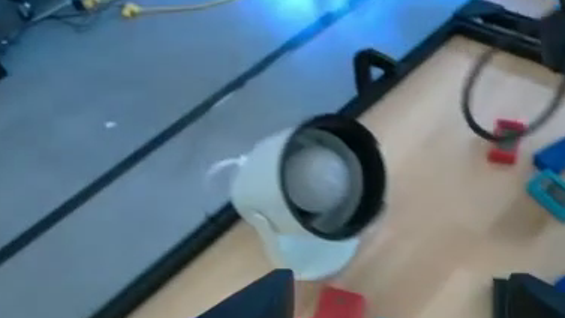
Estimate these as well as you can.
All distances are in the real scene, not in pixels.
point (x=420, y=251) / point (x=225, y=42) distance: 7 ft
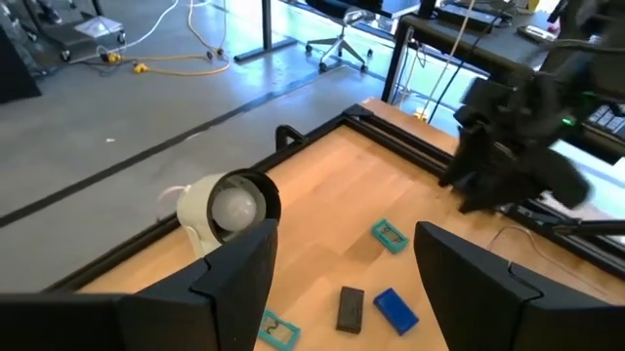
point (x=361, y=74) / point (x=475, y=65) distance: 7 ft
